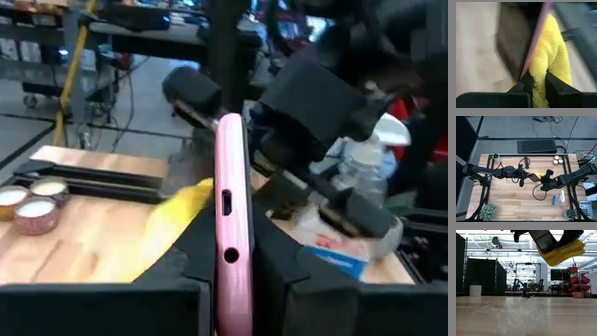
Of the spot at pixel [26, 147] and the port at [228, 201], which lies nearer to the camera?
port at [228, 201]
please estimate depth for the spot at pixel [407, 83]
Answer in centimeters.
20
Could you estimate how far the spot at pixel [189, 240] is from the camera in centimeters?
8
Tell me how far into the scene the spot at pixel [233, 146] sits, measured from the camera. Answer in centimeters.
9
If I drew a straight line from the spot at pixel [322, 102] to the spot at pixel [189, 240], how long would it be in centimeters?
15
